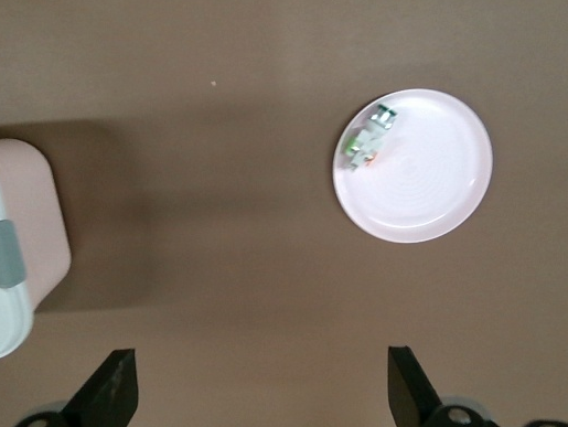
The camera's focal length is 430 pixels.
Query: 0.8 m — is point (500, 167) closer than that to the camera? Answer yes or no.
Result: Yes.
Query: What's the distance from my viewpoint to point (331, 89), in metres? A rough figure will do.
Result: About 0.49 m.
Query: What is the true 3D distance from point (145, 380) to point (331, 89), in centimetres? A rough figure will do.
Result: About 48 cm.
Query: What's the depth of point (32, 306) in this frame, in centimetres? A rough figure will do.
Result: About 48 cm.
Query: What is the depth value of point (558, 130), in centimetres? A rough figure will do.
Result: About 49 cm.
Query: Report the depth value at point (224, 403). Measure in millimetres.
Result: About 634 mm.
